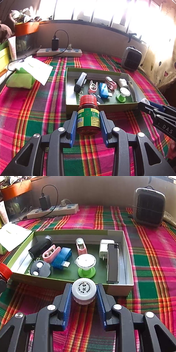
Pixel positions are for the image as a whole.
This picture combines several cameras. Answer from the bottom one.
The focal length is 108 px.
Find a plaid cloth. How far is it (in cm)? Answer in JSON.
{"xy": [162, 265], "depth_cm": 20.2}
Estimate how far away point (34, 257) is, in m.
0.237
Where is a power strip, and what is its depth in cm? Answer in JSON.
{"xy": [54, 212], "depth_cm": 44.0}
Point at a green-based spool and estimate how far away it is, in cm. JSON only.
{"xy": [85, 265], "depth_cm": 17.8}
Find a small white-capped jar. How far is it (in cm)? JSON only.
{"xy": [83, 291], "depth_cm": 11.1}
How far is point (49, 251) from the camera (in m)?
0.239
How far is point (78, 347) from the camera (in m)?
0.114
